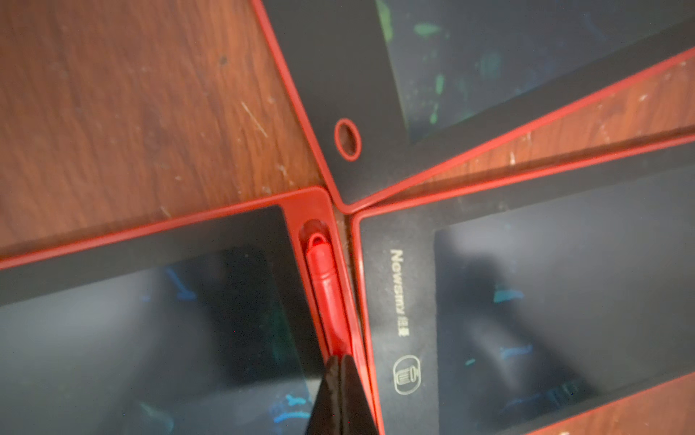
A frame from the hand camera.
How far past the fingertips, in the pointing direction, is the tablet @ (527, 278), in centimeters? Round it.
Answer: 2 cm
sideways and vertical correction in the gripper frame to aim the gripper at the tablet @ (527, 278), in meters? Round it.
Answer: Right by 0.08 m, then up by 0.02 m
